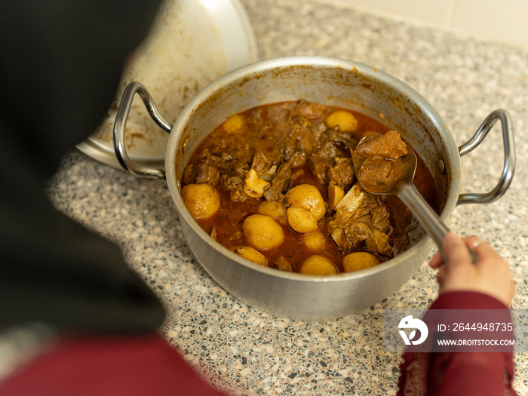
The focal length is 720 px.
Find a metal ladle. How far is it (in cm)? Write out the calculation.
Position in the image: (415, 201)
Edges: (360, 141), (473, 262)
Span in the image = √((473 - 360)² + (262 - 141)²) = 166 px
Real span ≈ 14.7 cm
Depth = focal length · real span / span in the image = 720 · 14.7 / 166 = 63.8 cm
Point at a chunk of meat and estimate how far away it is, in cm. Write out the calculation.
Position in the image: (360, 223)
Edges: (343, 197), (388, 256)
Span in the image = √((388 - 343)² + (256 - 197)²) = 74 px
Real span ≈ 7.2 cm
Depth = focal length · real span / span in the image = 720 · 7.2 / 74 = 70.1 cm
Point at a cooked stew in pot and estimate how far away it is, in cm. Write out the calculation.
Position in the image: (301, 190)
Edges: (185, 167), (434, 206)
Span in the image = √((434 - 185)² + (206 - 167)²) = 252 px
Real span ≈ 25.2 cm
Depth = focal length · real span / span in the image = 720 · 25.2 / 252 = 72.0 cm
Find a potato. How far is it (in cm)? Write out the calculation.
Position in the image: (262, 231)
Edges: (244, 223), (282, 240)
Span in the image = √((282 - 244)² + (240 - 223)²) = 42 px
Real span ≈ 4.0 cm
Depth = focal length · real span / span in the image = 720 · 4.0 / 42 = 68.6 cm
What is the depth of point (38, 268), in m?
0.591
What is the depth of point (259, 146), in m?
0.771
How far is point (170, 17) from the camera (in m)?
0.854
